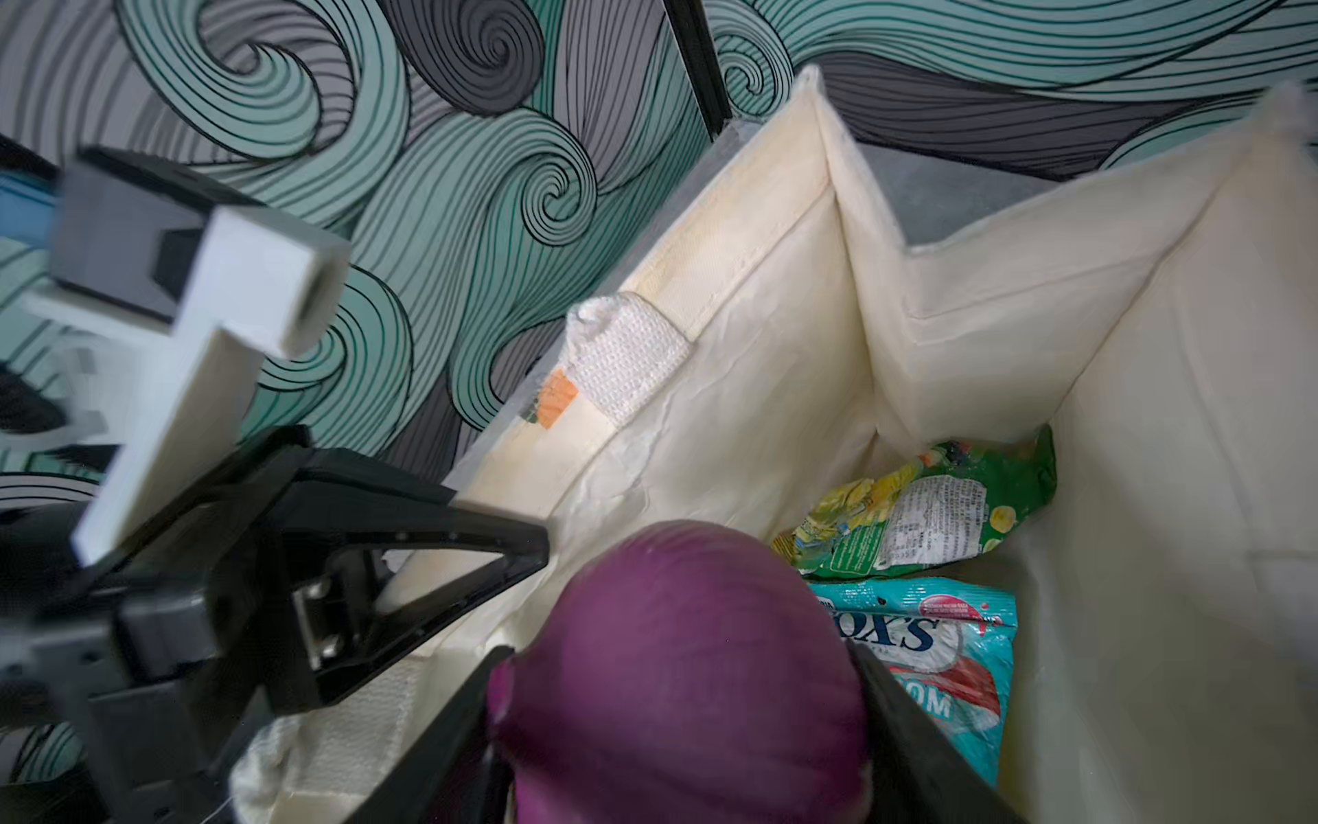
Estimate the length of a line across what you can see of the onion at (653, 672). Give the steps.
Physical size ≈ 6.3 cm
Edge pixels: (493, 672), (857, 672)
Size in pixels = 857 - 493 = 364 px
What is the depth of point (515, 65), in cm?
47.8
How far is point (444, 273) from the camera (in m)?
0.516
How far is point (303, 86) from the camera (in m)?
0.377
